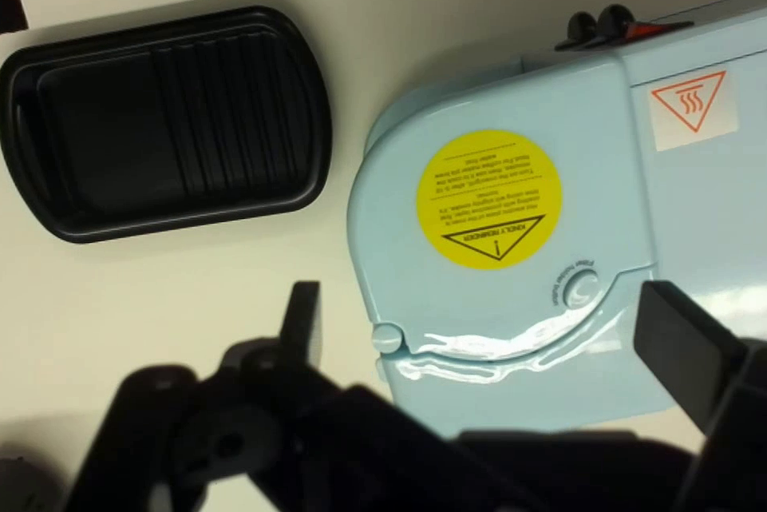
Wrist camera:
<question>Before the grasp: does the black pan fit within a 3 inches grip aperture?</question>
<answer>nope</answer>
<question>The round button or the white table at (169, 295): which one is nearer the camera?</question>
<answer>the round button</answer>
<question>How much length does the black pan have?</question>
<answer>10.5 inches</answer>
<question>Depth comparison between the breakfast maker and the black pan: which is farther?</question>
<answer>the black pan</answer>
